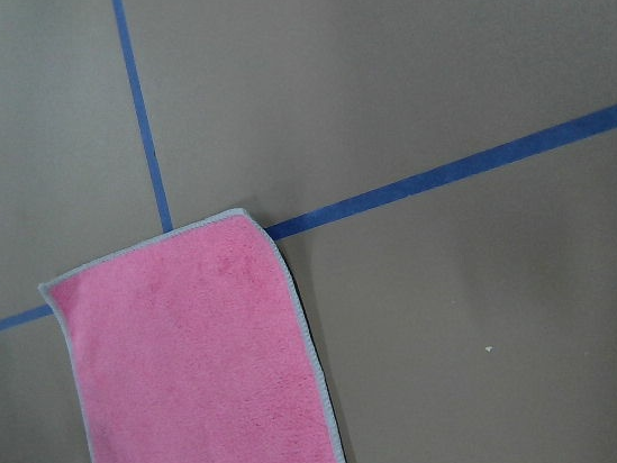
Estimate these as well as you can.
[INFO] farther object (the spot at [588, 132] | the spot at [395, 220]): The spot at [395, 220]
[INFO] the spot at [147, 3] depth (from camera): 39 cm
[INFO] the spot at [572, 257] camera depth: 24 cm
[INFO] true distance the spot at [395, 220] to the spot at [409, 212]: 1 cm
